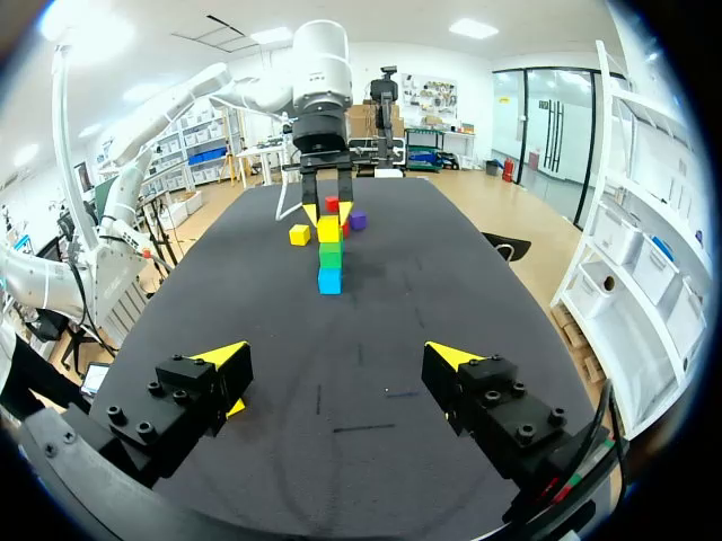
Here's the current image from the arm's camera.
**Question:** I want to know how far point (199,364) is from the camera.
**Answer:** Approximately 0.066 m.

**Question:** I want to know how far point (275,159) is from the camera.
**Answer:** Approximately 3.700 m.

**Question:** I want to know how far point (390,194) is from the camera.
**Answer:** Approximately 0.686 m.

